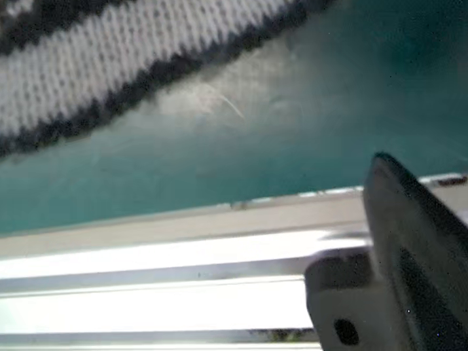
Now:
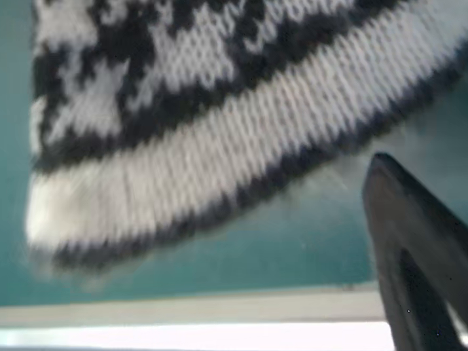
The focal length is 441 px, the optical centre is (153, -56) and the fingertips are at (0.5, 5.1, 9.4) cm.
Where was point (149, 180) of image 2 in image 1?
[19, 85]
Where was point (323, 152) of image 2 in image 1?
[192, 61]
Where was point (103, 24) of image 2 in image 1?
out of view
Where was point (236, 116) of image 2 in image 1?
[114, 25]
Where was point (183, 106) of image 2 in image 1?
[63, 12]
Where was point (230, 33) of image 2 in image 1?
out of view
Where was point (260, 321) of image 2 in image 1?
[157, 243]
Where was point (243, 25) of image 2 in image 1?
out of view
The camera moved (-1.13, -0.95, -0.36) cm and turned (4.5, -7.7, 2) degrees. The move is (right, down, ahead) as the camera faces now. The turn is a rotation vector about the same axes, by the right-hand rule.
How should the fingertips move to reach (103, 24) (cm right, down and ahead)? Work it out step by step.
In image 1: out of view, so can't triangulate
Depth by eye ≈ 11.1 cm
Right of the camera = (x - centre x) * depth / focal length = (103 - 153) * 11.1 / 441 = -1.3 cm
Down from the camera = (y - centre y) * depth / focal length = (24 - (-56)) * 11.1 / 441 = 2.0 cm
From the fingertips = (right, down, depth) - fingertips = (-1.3, 2.0, 11.1) - (0.5, 5.1, 9.4) = (-1.8, -3.1, 1.7) cm
Between the fingers? no
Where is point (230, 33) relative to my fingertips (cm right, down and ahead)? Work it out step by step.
In image 1: out of view, so can't triangulate
Depth by eye ≈ 10.4 cm
Right of the camera = (x - centre x) * depth / focal length = (230 - 153) * 10.4 / 441 = 1.8 cm
Down from the camera = (y - centre y) * depth / focal length = (33 - (-56)) * 10.4 / 441 = 2.1 cm
From the fingertips = (right, down, depth) - fingertips = (1.8, 2.1, 10.4) - (0.5, 5.1, 9.4) = (1.3, -3.0, 1.0) cm
Between the fingers? no
